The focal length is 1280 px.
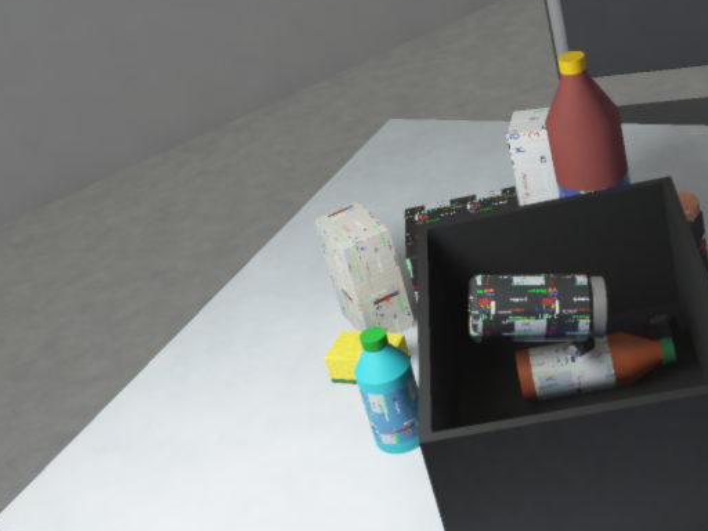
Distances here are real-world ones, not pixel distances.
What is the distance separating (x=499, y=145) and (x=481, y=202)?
36.3cm

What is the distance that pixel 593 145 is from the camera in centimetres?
148.3

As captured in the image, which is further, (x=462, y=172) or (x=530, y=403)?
(x=462, y=172)

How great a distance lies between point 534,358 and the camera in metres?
1.424

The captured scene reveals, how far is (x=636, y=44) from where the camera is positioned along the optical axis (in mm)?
2754

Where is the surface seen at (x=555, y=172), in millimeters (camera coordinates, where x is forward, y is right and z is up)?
(1542, 244, 113)

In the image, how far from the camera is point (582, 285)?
1358mm

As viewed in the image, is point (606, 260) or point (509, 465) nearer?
point (509, 465)

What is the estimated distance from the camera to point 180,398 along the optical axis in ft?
5.385

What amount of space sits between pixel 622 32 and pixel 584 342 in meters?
1.516

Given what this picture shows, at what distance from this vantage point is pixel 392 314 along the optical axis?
1624 mm

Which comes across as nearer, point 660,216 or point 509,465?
point 509,465

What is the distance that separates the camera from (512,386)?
1.486 meters

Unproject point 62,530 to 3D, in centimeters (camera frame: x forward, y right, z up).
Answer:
(147.6, -33.4, -30.4)

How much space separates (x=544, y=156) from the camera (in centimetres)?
159.1

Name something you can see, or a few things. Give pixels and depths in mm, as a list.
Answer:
- box [364, 270]: 1581 mm
- bottle [387, 392]: 1395 mm
- jar [537, 307]: 1351 mm

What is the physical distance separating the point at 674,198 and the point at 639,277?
0.450ft

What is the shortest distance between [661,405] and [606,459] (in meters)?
0.077
